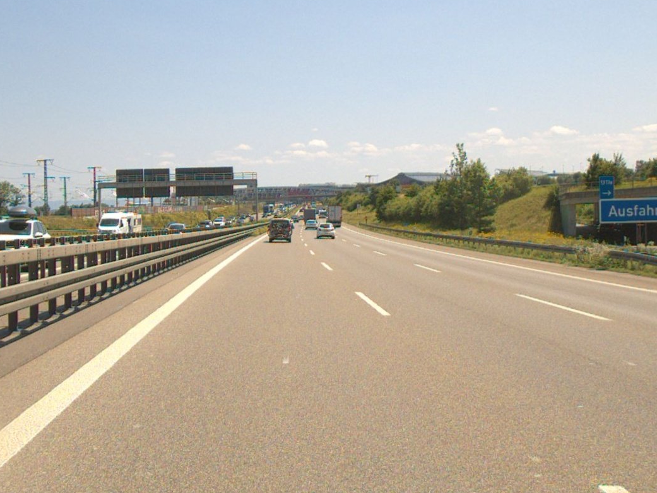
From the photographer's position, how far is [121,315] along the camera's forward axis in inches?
654

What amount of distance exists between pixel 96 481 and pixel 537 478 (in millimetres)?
2654

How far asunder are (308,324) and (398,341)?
2.59m

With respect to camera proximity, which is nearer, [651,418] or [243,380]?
[651,418]

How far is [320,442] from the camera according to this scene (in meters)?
7.24

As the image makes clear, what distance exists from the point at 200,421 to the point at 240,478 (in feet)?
5.57

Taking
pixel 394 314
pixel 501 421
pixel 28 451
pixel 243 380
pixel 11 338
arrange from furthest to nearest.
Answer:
pixel 394 314 → pixel 11 338 → pixel 243 380 → pixel 501 421 → pixel 28 451

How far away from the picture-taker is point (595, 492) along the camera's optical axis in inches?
238

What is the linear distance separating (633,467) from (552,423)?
4.56 ft

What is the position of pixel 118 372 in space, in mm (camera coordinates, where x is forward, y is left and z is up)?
(10324, 2136, -1219)

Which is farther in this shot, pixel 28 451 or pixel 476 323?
pixel 476 323

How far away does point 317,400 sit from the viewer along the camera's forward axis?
29.2 feet

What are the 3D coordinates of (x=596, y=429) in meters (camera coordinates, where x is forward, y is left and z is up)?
(7.89, -2.04, -1.33)

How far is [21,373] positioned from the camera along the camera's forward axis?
10180 millimetres

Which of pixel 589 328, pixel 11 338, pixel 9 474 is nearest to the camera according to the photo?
pixel 9 474

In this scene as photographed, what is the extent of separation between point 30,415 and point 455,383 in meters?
4.10

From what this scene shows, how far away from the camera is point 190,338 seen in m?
13.5

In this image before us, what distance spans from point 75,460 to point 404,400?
11.0 ft

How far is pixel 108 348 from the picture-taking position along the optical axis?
12.3m

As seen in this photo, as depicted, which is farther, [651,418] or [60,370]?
[60,370]

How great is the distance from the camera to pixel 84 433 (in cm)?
737

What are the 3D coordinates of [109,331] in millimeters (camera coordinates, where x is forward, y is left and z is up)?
(14220, 3077, -1135)

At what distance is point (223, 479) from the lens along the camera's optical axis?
240 inches
